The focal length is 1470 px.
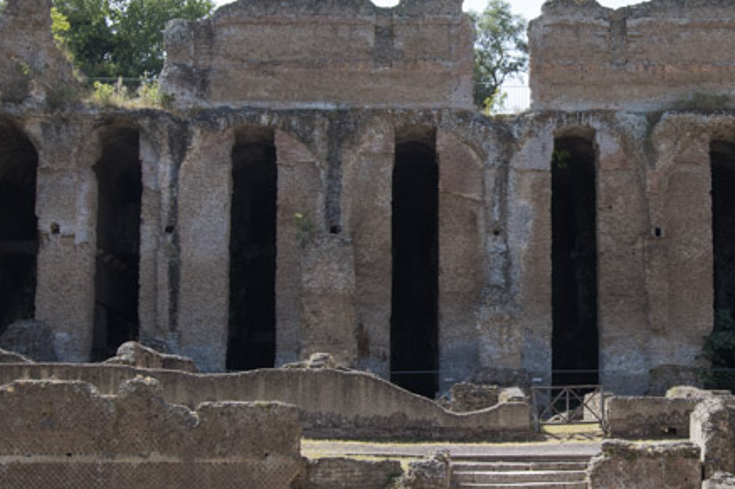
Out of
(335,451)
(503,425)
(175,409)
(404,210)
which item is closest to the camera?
(175,409)

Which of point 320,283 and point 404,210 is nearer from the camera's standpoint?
point 320,283

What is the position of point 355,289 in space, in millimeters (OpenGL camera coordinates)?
(-263, -1084, -35502)

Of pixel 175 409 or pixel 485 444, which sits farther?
pixel 485 444

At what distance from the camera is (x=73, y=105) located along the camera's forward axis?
36.5 meters

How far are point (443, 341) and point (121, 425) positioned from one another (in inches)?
719

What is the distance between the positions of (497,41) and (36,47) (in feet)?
85.9

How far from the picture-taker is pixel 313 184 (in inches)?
1418

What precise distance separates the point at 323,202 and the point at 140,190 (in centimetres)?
937

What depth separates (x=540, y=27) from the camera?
37438 mm

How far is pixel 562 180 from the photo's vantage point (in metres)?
40.6

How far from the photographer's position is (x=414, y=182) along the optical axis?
138ft

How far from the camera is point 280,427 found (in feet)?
58.6

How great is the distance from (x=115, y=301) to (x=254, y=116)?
24.2 feet

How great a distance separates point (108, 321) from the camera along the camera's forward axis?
132ft

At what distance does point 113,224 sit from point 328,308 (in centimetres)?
961

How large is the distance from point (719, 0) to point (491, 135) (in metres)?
7.31

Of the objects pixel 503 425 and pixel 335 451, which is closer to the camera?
pixel 335 451

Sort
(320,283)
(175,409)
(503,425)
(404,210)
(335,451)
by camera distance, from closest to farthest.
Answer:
(175,409)
(335,451)
(503,425)
(320,283)
(404,210)

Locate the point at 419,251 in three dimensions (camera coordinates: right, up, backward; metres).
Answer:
(1.50, -0.19, -42.09)

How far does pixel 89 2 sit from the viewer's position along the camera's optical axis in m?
53.0

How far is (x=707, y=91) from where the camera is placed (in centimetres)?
3687

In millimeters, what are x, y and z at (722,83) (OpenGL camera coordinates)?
(9153, 4177, -37180)
